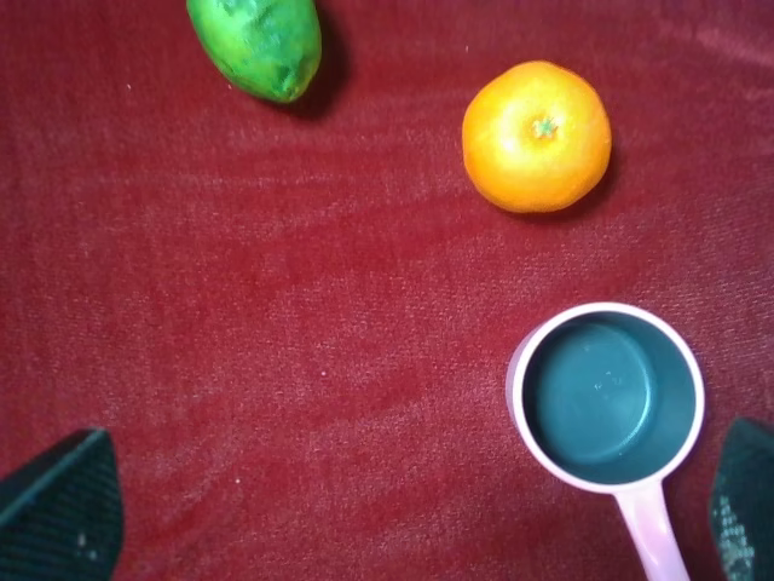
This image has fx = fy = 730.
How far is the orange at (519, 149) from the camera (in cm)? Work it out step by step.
Real span ≈ 7.2 cm
Opposite edges: (472, 180), (599, 98)
Span in the image = √((599 − 472)² + (180 − 98)²) = 151 px
Depth = focal length × real span / span in the image = 730 × 7.2 / 151 = 34.8 cm
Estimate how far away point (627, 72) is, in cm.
41.0
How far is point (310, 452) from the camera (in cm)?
39.4
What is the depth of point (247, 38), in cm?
35.8
